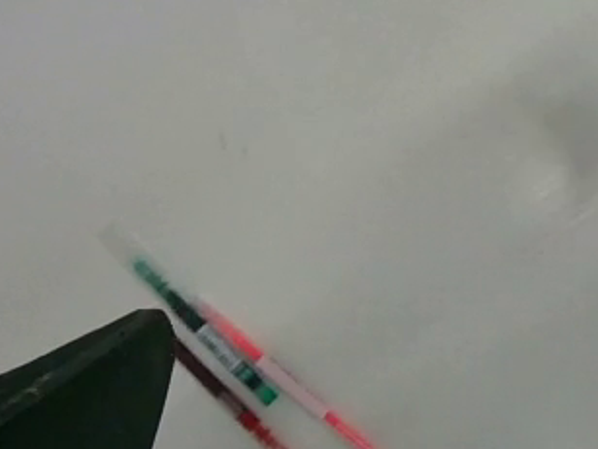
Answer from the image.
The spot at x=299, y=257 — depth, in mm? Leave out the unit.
435

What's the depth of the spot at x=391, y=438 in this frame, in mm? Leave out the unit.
420

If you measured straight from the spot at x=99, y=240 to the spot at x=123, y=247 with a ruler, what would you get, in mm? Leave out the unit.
15

